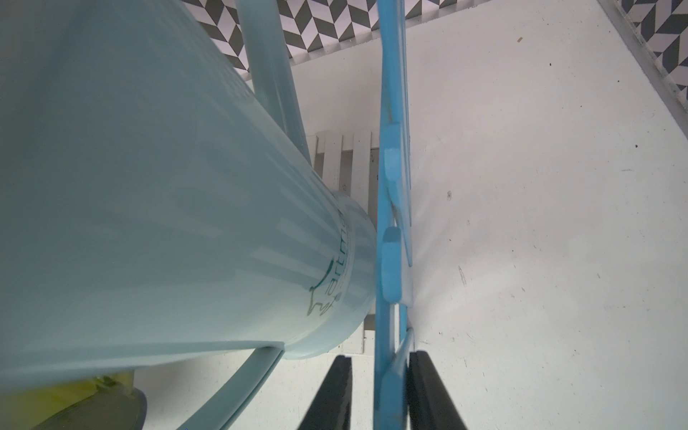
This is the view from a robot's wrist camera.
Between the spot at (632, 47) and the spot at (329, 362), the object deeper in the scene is the spot at (632, 47).
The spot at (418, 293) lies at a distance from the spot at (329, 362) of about 103 mm.
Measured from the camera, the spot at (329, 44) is 342 mm away.
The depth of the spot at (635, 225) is 210 mm.
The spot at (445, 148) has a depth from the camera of 265 mm.
